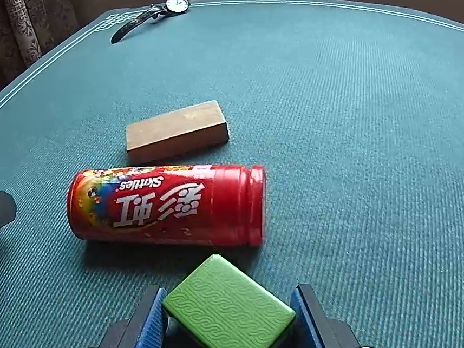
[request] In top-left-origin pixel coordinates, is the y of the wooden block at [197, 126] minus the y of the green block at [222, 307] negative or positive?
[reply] negative
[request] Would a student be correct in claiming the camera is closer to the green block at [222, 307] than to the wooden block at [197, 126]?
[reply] yes
